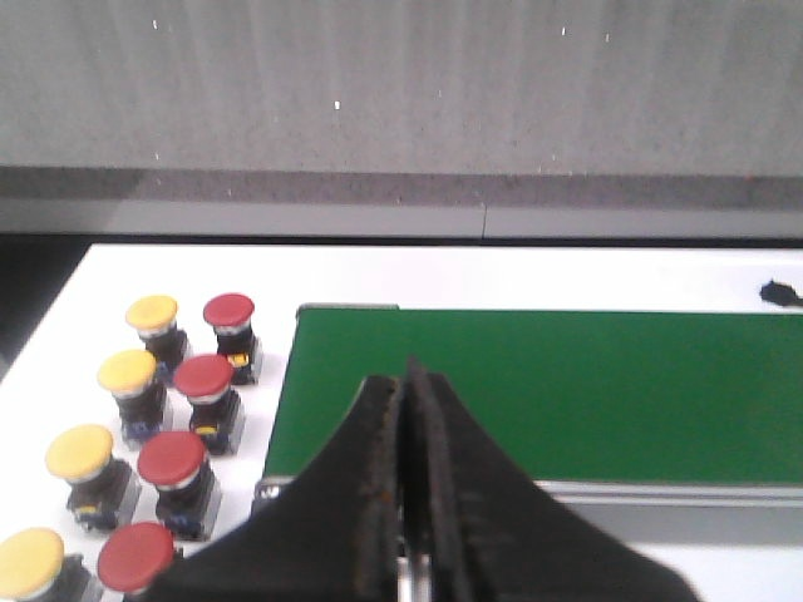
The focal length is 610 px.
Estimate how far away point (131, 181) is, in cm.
60.9
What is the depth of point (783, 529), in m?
0.390
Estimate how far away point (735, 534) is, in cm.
39.5
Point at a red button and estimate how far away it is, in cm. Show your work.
Location: (173, 454)
Endpoints: (138, 459), (203, 459)
Span in the image = 203 - 138 = 65 px
True span ≈ 3.8 cm
Depth = focal length × true span / span in the image = 610 × 3.8 / 65 = 35.7 cm
